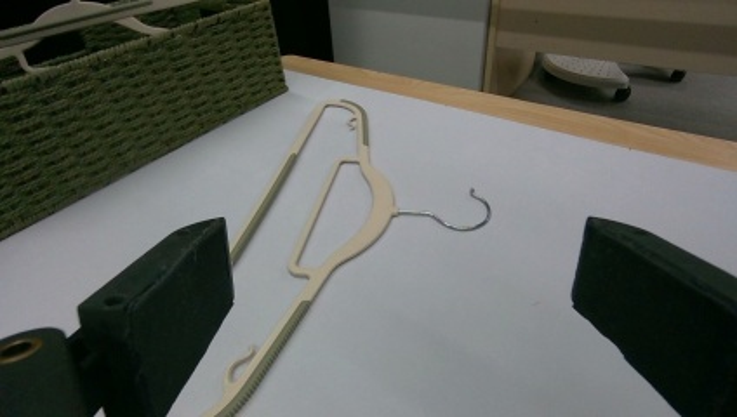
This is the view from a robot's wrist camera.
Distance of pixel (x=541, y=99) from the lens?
68.1 inches
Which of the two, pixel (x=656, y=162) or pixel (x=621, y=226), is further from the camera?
pixel (x=656, y=162)
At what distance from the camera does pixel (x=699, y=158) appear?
14.7 inches
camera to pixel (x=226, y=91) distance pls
18.5 inches
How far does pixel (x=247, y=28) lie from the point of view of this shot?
18.1 inches
